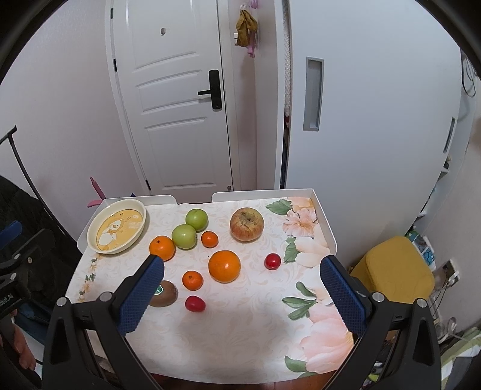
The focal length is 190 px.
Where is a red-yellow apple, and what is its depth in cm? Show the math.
Position in the image: (247, 224)
Endpoints: (229, 225), (264, 225)
Apparent size = 264 − 229 = 35 px
Physical size ≈ 6.9 cm
Distance = focal length × physical size / apparent size = 190 × 6.9 / 35 = 37.5 cm
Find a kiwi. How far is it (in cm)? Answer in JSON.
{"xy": [163, 295], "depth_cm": 26.8}
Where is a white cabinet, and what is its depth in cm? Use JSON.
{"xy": [360, 105], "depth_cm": 36.7}
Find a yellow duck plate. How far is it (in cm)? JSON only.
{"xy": [117, 225], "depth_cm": 43.3}
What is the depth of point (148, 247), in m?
0.386
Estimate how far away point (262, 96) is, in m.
0.635
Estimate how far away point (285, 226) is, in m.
0.418
